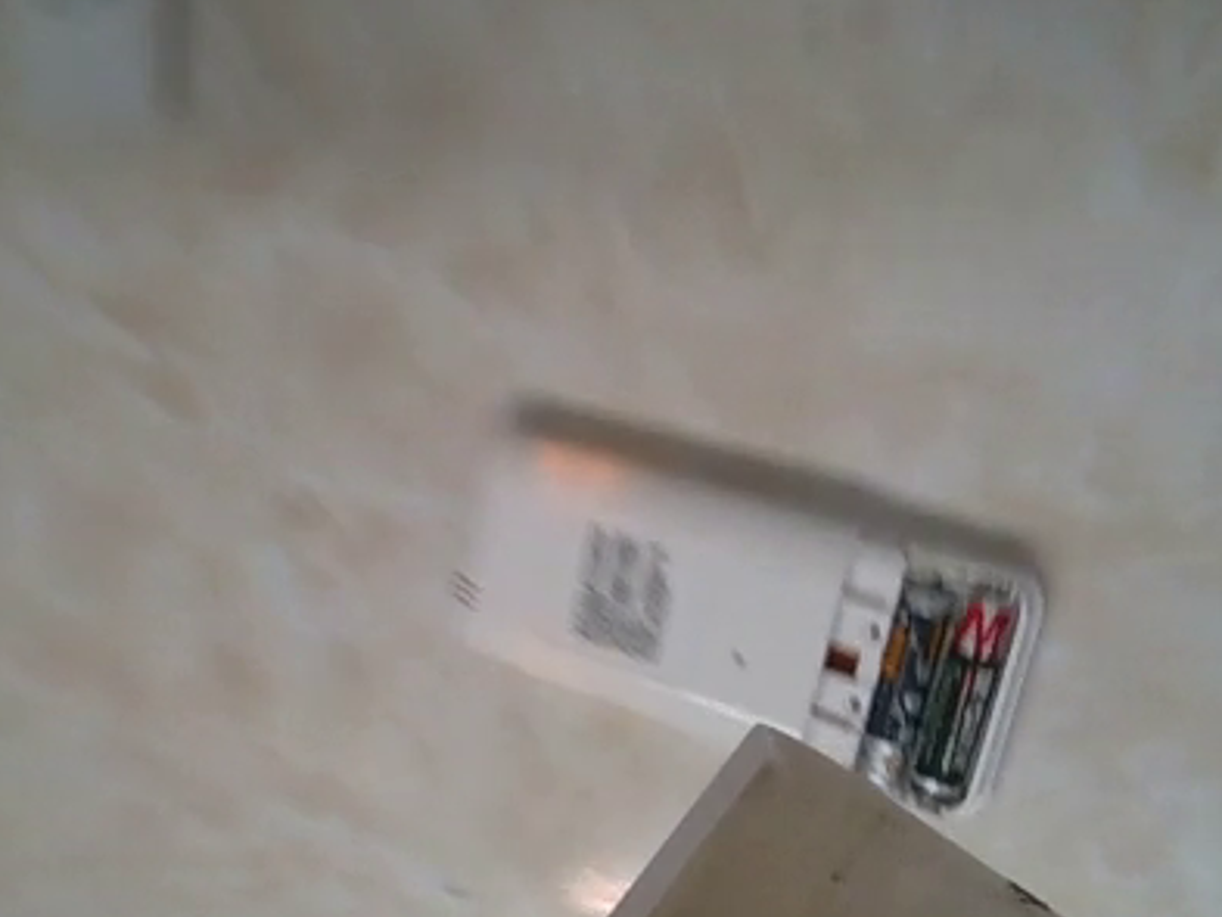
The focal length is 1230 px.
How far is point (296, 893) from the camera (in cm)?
35.5
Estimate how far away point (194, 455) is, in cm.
36.1
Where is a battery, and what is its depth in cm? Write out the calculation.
Pixel: (962, 694)
Opposite edges: (932, 798), (993, 589)
Apparent size = √((993 − 932)² + (798 − 589)²) = 218 px
True size ≈ 4.4 cm
Depth = focal length × true size ÷ apparent size = 1230 × 4.4 ÷ 218 = 24.8 cm
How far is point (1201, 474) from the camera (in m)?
0.228
